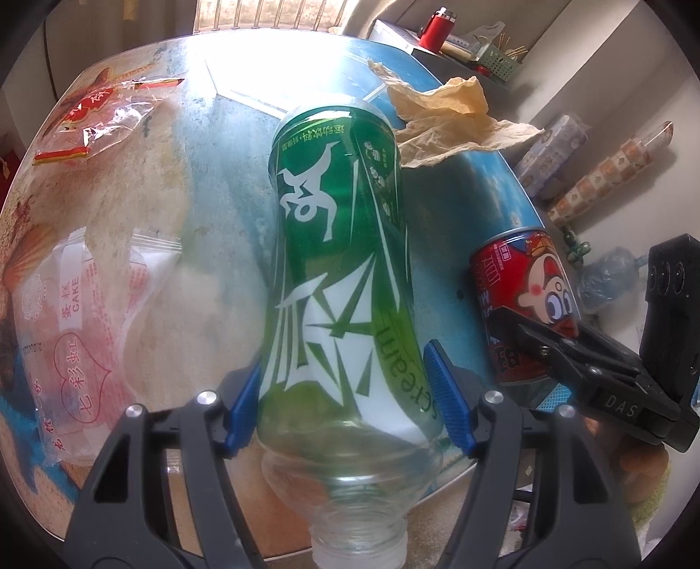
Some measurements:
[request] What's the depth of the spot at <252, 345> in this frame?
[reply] Roughly 12.1cm from the viewpoint.
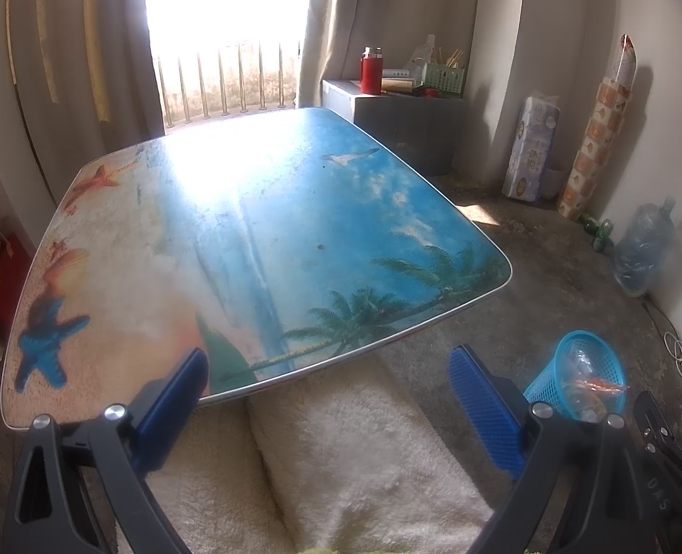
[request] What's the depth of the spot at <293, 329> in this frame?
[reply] Roughly 23.5cm from the viewpoint.
